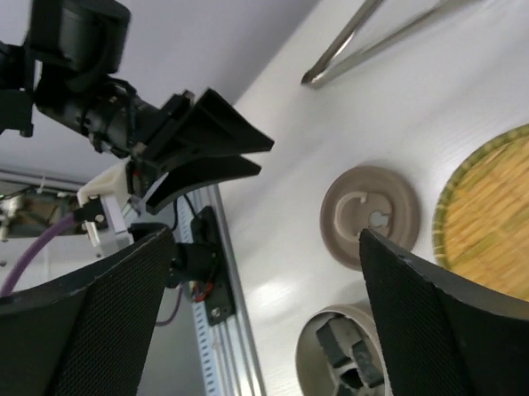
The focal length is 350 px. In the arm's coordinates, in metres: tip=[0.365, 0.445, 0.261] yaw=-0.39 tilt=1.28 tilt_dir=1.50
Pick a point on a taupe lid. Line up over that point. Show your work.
Taupe lid: at (368, 196)
Spot straight below the gripper: (456, 258)
Gap right in the image ≈ -0.081 m
Gap up in the image ≈ 0.069 m
Image right, in the arm's axes = (cos(yaw), sin(yaw)) = (cos(-0.39), sin(-0.39)) = (0.925, -0.380)
Image up, in the arm's axes = (-sin(yaw), cos(yaw)) = (0.380, 0.925)
Move = gap right · image right + gap up · image up = -0.081 · (0.925, -0.380) + 0.069 · (0.380, 0.925) = (-0.049, 0.095) m
New position = tip + move = (0.365, 0.445) + (-0.049, 0.095) = (0.316, 0.540) m
Length of the move = √((-0.049)² + 0.095²) = 0.107 m
Already lined up (within 0.02 m)? 0.107 ≥ 0.02, so no
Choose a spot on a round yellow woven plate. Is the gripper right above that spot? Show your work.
Round yellow woven plate: at (495, 222)
Spot straight below the gripper: (456, 258)
Gap right in the image ≈ 0.034 m
Gap up in the image ≈ 0.028 m
Image right, in the arm's axes = (cos(yaw), sin(yaw)) = (cos(-0.39), sin(-0.39)) = (0.925, -0.380)
Image up, in the arm's axes = (-sin(yaw), cos(yaw)) = (0.380, 0.925)
Move = gap right · image right + gap up · image up = 0.034 · (0.925, -0.380) + 0.028 · (0.380, 0.925) = (0.042, 0.013) m
New position = tip + move = (0.365, 0.445) + (0.042, 0.013) = (0.407, 0.458) m
Length of the move = √(0.042² + 0.013²) = 0.044 m
Lined up (within 0.02 m)? 0.044 ≥ 0.02, so no
